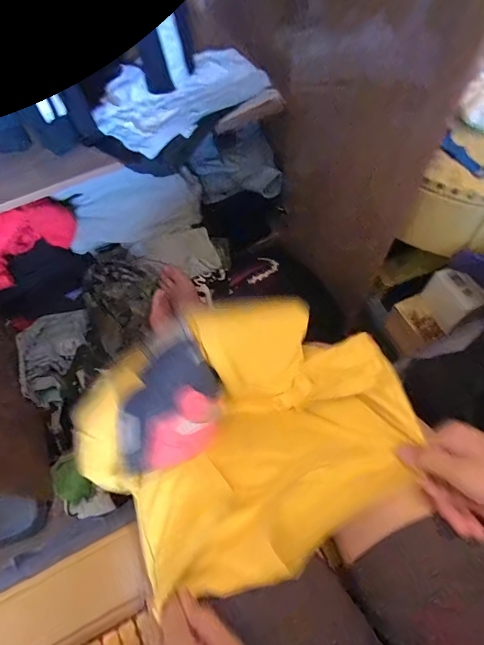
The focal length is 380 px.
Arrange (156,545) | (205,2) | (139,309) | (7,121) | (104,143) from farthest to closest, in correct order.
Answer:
1. (205,2)
2. (139,309)
3. (104,143)
4. (7,121)
5. (156,545)

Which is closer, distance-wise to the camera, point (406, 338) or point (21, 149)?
point (21, 149)

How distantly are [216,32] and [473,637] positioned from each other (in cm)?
144.9

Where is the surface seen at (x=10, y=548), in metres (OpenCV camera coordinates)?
(-0.482, 0.472, 0.789)

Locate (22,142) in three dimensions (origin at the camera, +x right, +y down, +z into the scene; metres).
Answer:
(-0.393, -0.323, 0.677)

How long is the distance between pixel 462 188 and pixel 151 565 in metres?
0.643

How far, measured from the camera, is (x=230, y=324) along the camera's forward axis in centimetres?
46.3

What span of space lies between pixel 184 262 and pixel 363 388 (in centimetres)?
64.5

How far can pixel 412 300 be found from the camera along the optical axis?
0.801 meters

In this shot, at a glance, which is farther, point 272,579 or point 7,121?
point 7,121

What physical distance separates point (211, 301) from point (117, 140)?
410mm

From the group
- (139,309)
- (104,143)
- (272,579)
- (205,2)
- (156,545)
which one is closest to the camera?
(272,579)

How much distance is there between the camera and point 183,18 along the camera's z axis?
1060 millimetres

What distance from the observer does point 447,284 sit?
2.366 feet

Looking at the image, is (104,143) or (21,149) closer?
(21,149)

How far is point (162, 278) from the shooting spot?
941 mm

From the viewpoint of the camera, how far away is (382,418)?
40.3 cm

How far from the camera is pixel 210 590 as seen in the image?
0.331 metres

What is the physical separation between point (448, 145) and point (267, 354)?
1.479 feet

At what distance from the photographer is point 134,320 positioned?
89.1cm

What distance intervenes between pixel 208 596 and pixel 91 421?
0.214m

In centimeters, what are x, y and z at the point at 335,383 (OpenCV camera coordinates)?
(11.0, 7.1, 44.3)

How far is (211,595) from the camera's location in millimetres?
332
